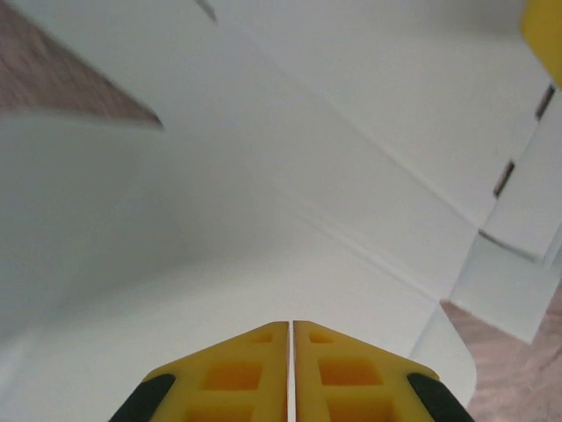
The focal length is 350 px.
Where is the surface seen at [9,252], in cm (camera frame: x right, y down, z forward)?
(-8.1, 1.2, 10.0)

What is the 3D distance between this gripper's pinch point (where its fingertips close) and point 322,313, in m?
0.051

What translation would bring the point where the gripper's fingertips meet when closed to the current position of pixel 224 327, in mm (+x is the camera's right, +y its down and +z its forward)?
(-24, 8, 34)

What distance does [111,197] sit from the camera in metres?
0.108

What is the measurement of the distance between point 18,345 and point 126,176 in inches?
2.38

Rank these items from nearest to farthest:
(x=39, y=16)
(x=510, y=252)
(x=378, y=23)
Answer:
(x=39, y=16) < (x=378, y=23) < (x=510, y=252)

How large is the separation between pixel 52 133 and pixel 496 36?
18.4 cm

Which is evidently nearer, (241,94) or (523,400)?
(241,94)

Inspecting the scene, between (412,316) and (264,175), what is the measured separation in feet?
0.319

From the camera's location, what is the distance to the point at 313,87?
0.127 m

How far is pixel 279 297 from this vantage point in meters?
0.134

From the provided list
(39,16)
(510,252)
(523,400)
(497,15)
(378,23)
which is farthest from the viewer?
(523,400)

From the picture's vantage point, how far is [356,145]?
137 millimetres

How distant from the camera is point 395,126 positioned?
0.469ft

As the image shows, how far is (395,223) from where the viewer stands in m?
0.149

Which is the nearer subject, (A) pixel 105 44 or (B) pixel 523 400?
(A) pixel 105 44

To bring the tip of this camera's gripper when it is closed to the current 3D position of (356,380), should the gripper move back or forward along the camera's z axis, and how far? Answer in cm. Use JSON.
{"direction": "back", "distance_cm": 2.1}

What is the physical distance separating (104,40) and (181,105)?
0.028m

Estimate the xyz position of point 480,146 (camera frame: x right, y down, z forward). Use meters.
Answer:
(0.092, -0.031, 0.162)

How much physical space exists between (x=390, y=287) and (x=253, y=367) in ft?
0.322

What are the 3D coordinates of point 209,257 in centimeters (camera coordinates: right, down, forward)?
(-2.7, 1.6, 12.2)

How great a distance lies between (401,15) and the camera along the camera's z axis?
0.450 feet

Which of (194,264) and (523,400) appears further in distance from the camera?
(523,400)

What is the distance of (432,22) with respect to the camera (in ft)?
0.469

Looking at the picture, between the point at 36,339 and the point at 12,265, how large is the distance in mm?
24

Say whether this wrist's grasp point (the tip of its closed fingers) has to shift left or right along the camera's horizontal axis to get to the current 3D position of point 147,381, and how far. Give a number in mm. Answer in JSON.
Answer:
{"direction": "left", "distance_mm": 26}

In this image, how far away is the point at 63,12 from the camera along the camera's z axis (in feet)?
0.319
